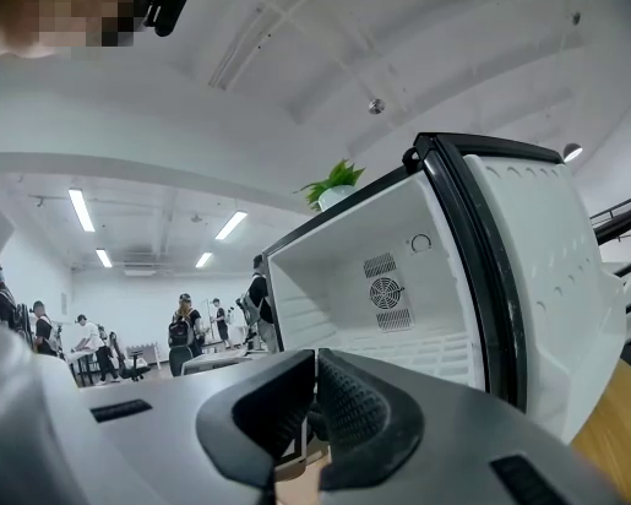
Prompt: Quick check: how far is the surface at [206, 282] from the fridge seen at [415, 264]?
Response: Around 5.49 m

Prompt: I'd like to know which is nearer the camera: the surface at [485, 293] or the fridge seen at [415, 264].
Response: The surface at [485, 293]

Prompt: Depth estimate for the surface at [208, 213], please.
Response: Around 3.20 m

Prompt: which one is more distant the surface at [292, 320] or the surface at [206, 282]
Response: The surface at [206, 282]

